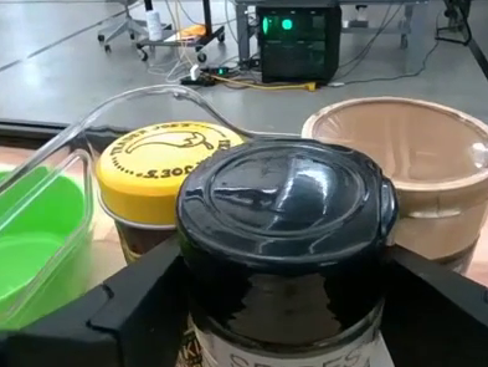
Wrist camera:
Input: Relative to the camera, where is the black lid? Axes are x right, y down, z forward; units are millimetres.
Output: [-9, 29, 87]
